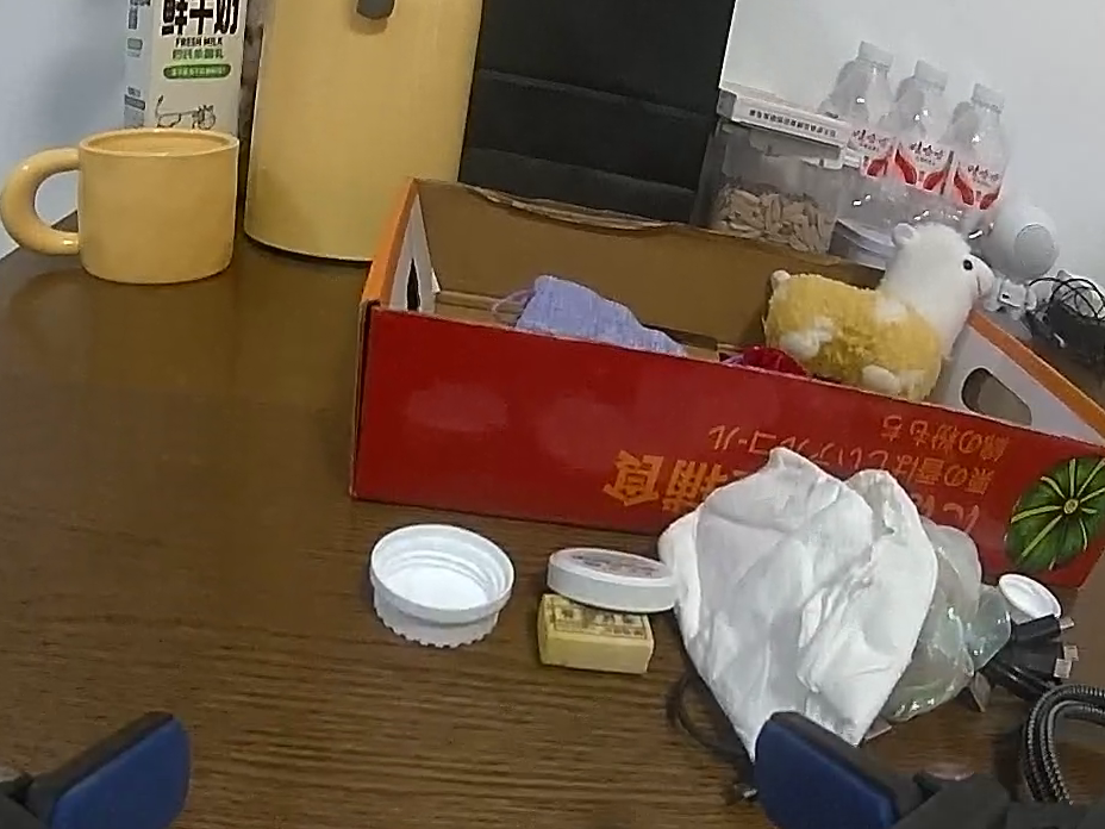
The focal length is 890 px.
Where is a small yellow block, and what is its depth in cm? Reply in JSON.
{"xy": [574, 637], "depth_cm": 24.5}
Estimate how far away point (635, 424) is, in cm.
29.0
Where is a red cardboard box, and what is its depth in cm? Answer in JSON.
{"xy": [475, 411], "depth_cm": 28.8}
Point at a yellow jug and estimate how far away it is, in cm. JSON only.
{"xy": [369, 51], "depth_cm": 47.6}
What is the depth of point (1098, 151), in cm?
71.5
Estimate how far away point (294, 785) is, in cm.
20.0
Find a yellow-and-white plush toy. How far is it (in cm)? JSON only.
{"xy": [892, 336], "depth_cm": 42.6}
